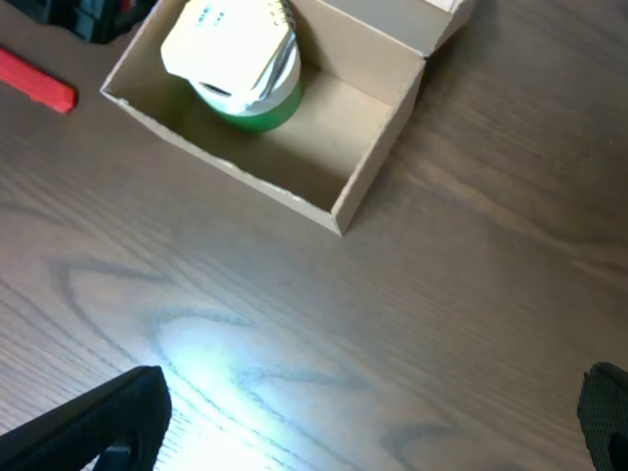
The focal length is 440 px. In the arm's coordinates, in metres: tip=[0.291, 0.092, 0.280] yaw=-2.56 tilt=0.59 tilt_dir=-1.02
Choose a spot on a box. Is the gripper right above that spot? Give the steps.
Box: at (311, 162)
Where the gripper would land: (365, 330)
Offset right in the image ≈ -0.051 m
Offset up in the image ≈ 0.151 m
Image right, in the arm's axes = (cos(yaw), sin(yaw)) = (cos(-2.56), sin(-2.56)) = (-0.836, -0.549)
Image up, in the arm's axes = (-sin(yaw), cos(yaw)) = (0.549, -0.836)
Move = offset right × image right + offset up × image up = -0.051 × (-0.836, -0.549) + 0.151 × (0.549, -0.836) = (0.126, -0.098) m
New position = tip + move = (0.291, 0.092) + (0.126, -0.098) = (0.417, -0.006) m
Distance to move = √(0.126² + (-0.098)²) = 0.160 m
Lined up (within 0.02 m)? 0.160 ≥ 0.02, so no
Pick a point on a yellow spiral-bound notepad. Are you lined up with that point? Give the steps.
Yellow spiral-bound notepad: at (228, 39)
Where the gripper would land: (365, 330)
Offset right in the image ≈ -0.100 m
Offset up in the image ≈ 0.208 m
Image right, in the arm's axes = (cos(yaw), sin(yaw)) = (cos(-2.56), sin(-2.56)) = (-0.836, -0.549)
Image up, in the arm's axes = (-sin(yaw), cos(yaw)) = (0.549, -0.836)
Move = offset right × image right + offset up × image up = -0.100 × (-0.836, -0.549) + 0.208 × (0.549, -0.836) = (0.198, -0.119) m
New position = tip + move = (0.291, 0.092) + (0.198, -0.119) = (0.489, -0.027) m
Distance to move = √(0.198² + (-0.119)²) = 0.231 m
Lined up (within 0.02 m)? 0.231 ≥ 0.02, so no
